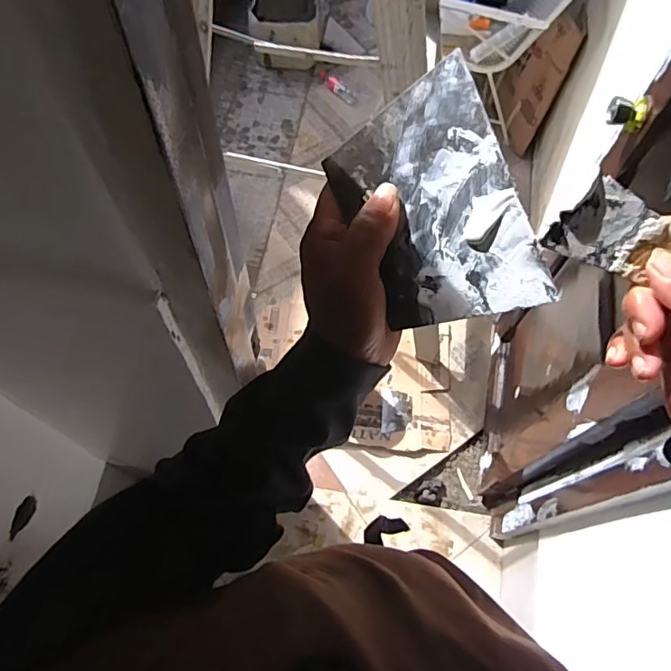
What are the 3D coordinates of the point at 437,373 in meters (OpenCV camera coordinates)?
(0.365, 0.138, 1.917)

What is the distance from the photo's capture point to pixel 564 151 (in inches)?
77.84

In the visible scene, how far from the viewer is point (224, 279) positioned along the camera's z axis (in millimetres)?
503

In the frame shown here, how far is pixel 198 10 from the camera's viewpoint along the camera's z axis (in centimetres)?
135.7

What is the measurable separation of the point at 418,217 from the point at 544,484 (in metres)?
1.181

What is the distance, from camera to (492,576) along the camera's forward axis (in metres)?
1.622

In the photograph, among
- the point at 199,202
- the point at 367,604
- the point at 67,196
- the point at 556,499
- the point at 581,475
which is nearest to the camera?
the point at 367,604

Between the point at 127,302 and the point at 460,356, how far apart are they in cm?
148.1

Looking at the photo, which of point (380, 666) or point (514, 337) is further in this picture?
point (514, 337)

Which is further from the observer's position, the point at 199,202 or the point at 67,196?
the point at 67,196

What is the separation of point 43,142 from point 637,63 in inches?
68.95

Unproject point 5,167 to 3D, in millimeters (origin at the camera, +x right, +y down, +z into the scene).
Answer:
(-299, -152, 485)

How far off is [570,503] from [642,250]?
1.029 m

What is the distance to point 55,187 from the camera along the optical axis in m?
0.540

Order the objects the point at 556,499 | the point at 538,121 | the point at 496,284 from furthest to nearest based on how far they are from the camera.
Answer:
the point at 538,121 > the point at 556,499 > the point at 496,284

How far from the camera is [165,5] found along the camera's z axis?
290mm

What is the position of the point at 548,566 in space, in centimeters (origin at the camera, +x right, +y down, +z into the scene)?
(48.8, 52.9, 122.4)

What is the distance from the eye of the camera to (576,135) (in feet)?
6.118

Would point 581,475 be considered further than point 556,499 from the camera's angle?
No

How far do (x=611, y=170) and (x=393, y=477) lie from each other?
109.5 cm

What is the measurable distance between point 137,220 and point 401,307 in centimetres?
20.1

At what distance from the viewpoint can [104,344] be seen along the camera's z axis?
668mm

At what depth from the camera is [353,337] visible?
1.067 feet
